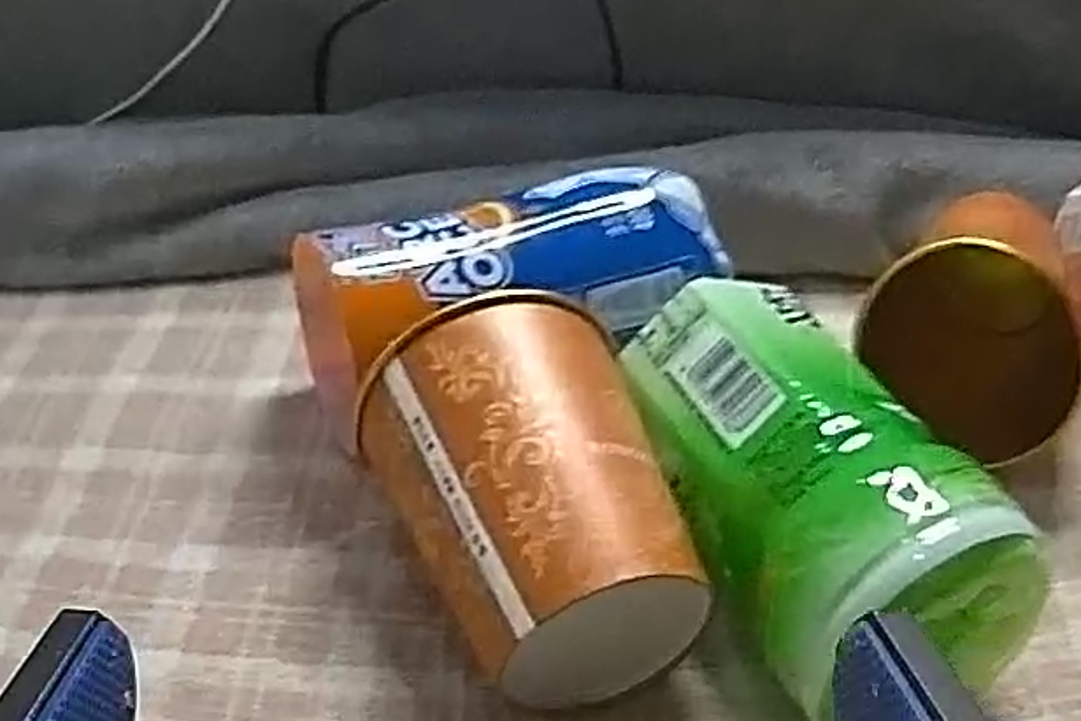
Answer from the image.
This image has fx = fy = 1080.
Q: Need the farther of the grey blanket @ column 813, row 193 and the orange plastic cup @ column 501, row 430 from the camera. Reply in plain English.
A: Out of the grey blanket @ column 813, row 193 and the orange plastic cup @ column 501, row 430, the one further from the camera is the grey blanket.
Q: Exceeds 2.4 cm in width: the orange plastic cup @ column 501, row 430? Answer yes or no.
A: Yes.
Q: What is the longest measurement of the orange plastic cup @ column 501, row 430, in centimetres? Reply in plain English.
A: Taking its longest dimension, the orange plastic cup @ column 501, row 430 measures about 10.0 cm.
